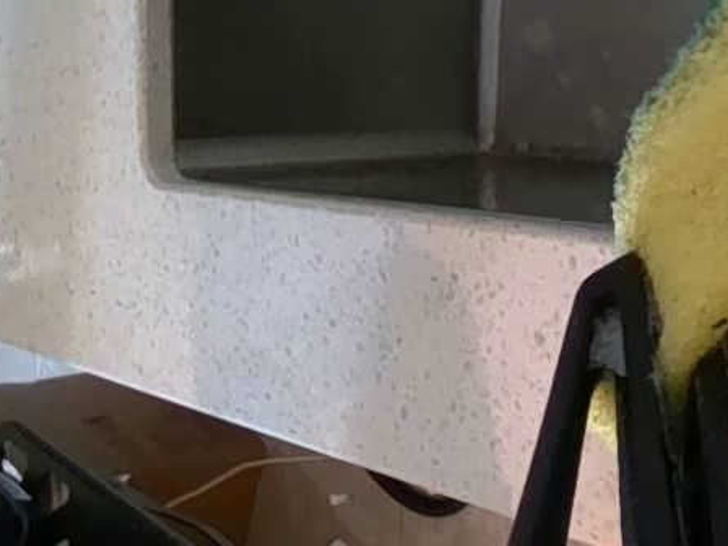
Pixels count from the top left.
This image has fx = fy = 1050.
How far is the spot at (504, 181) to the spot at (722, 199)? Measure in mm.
roughly 383 millimetres
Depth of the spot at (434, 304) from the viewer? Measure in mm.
roughly 387 millimetres
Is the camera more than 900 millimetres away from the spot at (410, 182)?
nope
